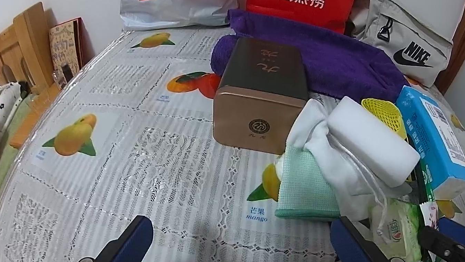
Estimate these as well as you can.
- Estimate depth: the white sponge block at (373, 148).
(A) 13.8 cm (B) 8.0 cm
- A
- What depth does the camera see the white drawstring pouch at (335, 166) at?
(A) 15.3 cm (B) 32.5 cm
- A
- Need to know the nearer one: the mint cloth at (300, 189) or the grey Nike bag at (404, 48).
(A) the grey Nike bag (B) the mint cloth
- B
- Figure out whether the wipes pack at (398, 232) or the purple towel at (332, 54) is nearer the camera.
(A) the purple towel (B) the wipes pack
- B
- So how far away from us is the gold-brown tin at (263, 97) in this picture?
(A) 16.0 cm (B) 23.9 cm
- A
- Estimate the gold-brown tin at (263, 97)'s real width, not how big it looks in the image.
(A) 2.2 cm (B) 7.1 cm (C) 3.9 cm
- B
